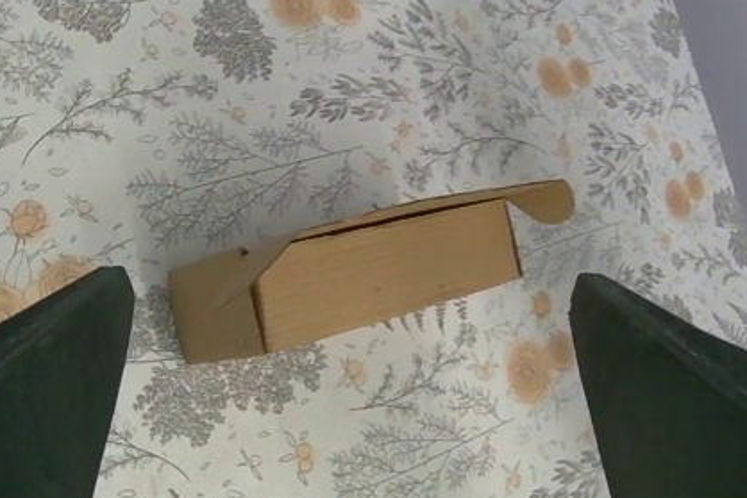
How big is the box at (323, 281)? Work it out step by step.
True size ≈ 23.6 cm
Edges: (175, 321), (570, 215)
Size in the image = √((570 − 175)² + (321 − 215)²) = 409 px
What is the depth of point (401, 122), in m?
0.56
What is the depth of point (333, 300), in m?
0.38
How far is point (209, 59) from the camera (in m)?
0.49
